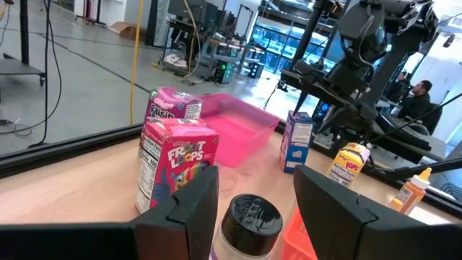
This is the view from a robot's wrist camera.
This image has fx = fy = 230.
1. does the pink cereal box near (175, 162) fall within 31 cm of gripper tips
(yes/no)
yes
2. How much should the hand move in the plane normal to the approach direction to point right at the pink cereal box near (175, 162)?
7.2 cm to the left, 6.0 cm down
